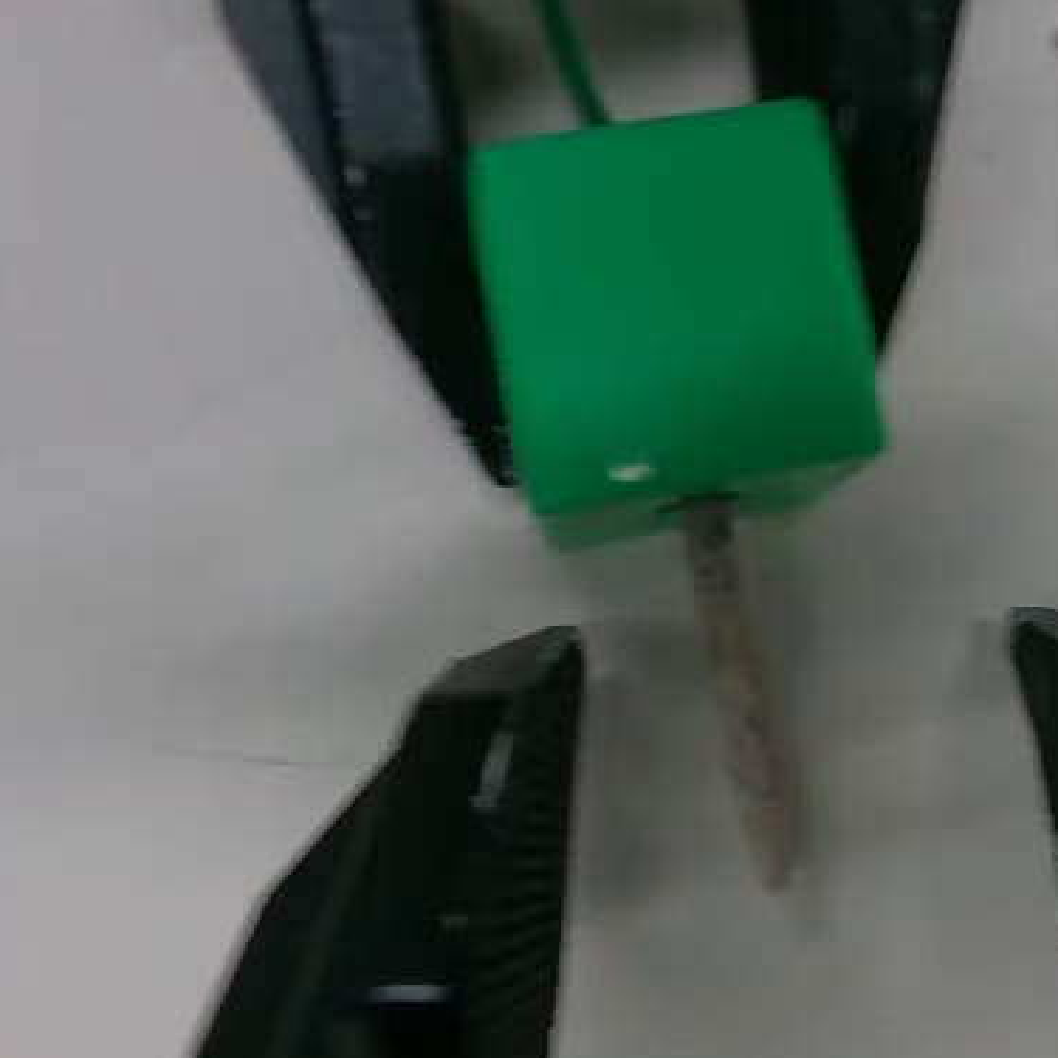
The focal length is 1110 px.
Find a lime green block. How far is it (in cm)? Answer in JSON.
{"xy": [684, 339], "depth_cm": 8.1}
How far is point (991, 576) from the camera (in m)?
0.109
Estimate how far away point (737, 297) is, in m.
0.082
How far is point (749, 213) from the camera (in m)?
0.082
